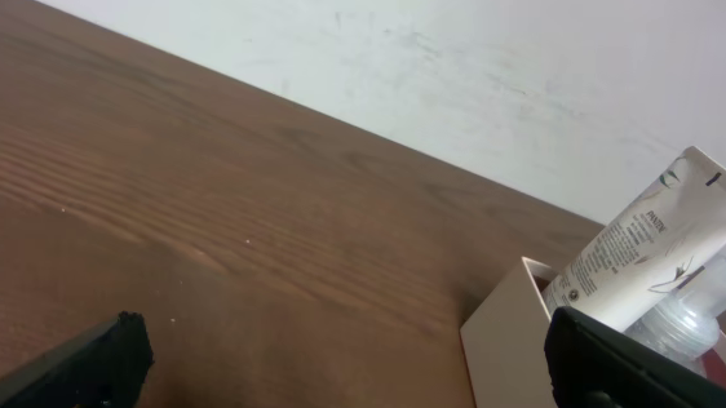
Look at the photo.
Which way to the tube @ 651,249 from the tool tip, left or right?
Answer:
right
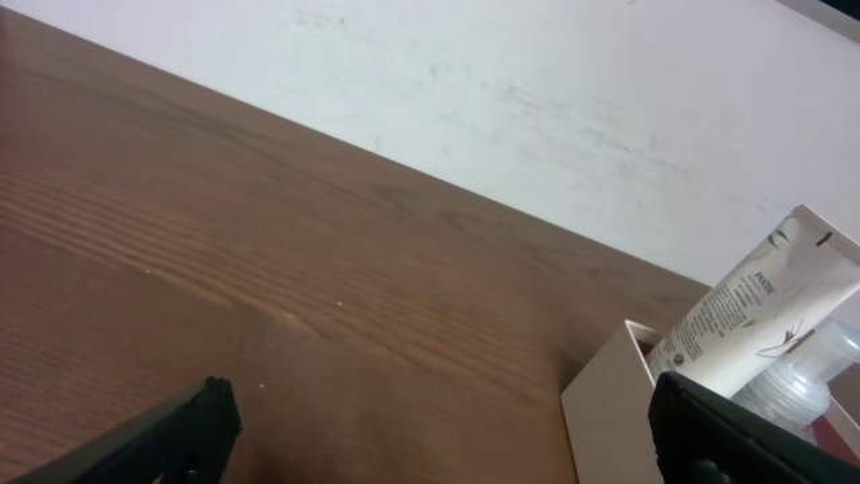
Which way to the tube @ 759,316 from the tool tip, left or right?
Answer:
right
